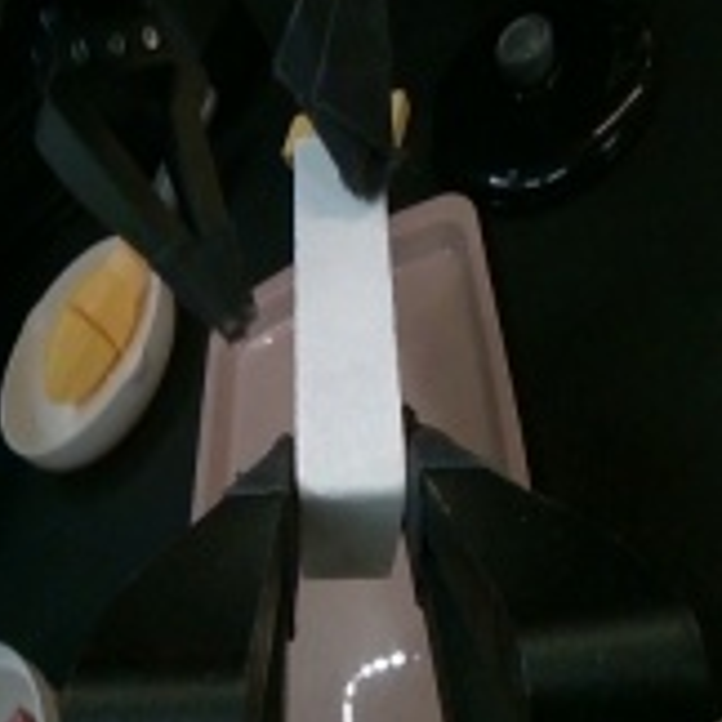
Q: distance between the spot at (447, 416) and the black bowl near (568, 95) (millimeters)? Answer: ~141 mm
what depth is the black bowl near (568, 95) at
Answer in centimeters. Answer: 35.2 cm or so.
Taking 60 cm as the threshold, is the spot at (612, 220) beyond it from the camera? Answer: no
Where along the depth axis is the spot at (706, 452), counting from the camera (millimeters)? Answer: Estimated at 256 mm.
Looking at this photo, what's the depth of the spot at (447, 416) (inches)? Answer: Roughly 12.2 in from the viewpoint.
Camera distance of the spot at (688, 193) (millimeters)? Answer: 311 mm.
